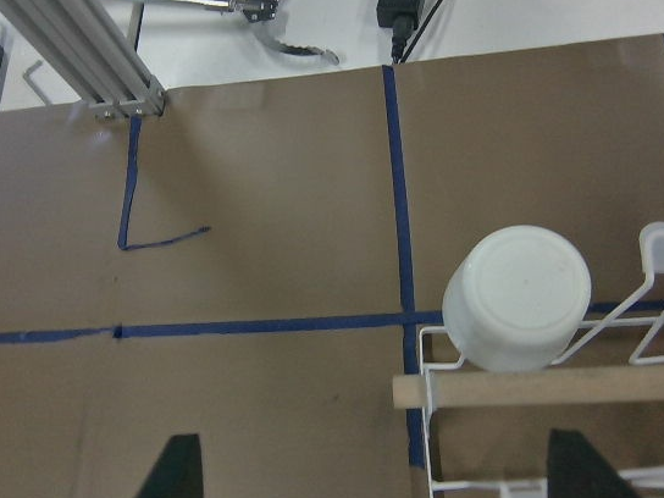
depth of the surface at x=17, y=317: 19.0 inches
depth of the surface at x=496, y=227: 17.4 inches
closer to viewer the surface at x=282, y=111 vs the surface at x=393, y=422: The surface at x=393, y=422
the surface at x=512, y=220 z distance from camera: 17.4 inches
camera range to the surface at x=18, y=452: 17.3 inches
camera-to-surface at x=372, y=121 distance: 19.5 inches
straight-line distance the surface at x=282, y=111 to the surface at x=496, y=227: 8.5 inches
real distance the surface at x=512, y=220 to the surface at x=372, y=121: 5.8 inches
